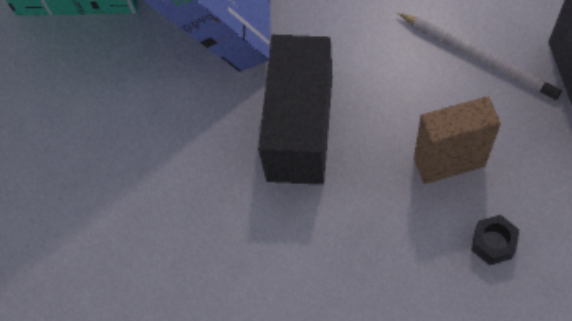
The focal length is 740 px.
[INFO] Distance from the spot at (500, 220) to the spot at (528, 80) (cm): 11
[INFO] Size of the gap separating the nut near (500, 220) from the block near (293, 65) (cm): 10
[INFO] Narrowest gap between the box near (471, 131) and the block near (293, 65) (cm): 6
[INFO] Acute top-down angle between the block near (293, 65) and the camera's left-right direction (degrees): 85
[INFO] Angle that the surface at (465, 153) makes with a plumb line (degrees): 0
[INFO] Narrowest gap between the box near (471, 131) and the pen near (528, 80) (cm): 6
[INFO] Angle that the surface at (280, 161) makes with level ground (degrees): 90
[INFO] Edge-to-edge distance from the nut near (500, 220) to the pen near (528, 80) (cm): 10
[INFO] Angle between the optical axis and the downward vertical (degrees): 28
